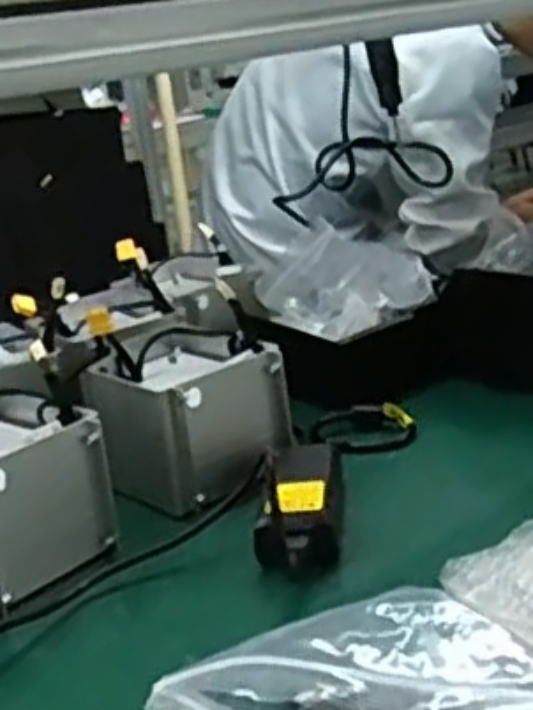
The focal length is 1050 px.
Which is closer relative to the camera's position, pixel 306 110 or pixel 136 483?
pixel 136 483

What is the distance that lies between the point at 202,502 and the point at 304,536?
13.1 cm

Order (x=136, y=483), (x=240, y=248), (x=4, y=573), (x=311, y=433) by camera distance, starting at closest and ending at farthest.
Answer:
(x=4, y=573) → (x=136, y=483) → (x=311, y=433) → (x=240, y=248)

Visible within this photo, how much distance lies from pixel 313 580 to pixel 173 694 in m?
0.346

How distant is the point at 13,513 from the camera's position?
0.736 meters

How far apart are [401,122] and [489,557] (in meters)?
0.763

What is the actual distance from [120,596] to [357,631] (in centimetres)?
39.0

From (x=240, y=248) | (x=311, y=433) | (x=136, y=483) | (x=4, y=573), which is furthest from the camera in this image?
(x=240, y=248)

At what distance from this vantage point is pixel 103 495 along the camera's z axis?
79.1 cm

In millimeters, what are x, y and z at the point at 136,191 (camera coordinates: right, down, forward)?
(-225, -284, 1798)

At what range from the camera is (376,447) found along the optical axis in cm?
93.7

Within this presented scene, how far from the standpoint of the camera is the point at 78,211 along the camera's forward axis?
1.718 m

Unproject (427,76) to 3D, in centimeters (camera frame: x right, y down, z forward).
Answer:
(20.6, -35.4, 130.9)

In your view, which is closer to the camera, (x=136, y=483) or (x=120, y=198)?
(x=136, y=483)

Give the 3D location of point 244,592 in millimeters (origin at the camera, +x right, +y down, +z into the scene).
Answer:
(-15, 159, 735)

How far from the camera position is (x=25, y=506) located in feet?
2.445

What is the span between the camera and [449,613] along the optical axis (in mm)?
398

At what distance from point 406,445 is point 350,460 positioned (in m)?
0.056

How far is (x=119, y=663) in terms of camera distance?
0.678m

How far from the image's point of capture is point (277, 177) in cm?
145.5

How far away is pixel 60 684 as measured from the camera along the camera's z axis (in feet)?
2.176

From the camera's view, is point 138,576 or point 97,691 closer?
point 97,691

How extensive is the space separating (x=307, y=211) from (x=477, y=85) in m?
0.284
